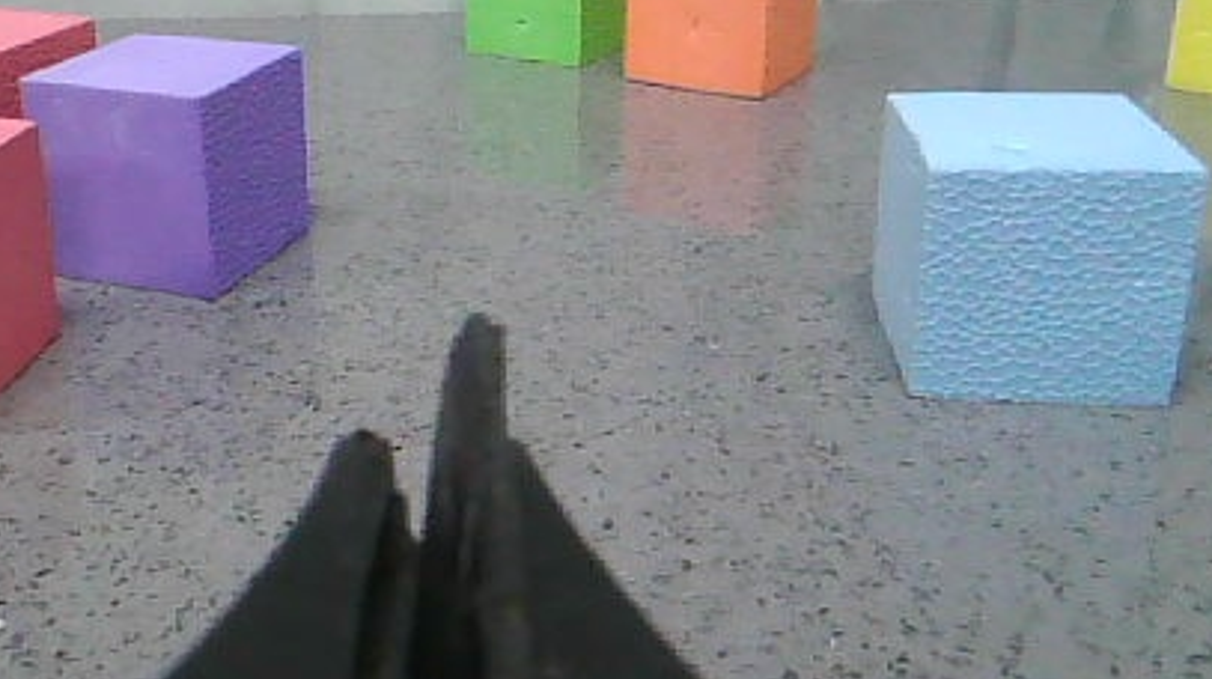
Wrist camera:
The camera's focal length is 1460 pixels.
[request] How wide is the rough blue block at [1043, 215] from the gripper's point of view? Report lengths in centimetres. Number only.
[reply] 7.5
[request] Farther one, the rough blue block at [1043, 215] or the purple cube?
[reply] purple cube
[request] Estimate the distance that separates the rough blue block at [1043, 215] and the purple cube at [168, 132]. Report lengths in centimetres. Number only.
[reply] 22.4
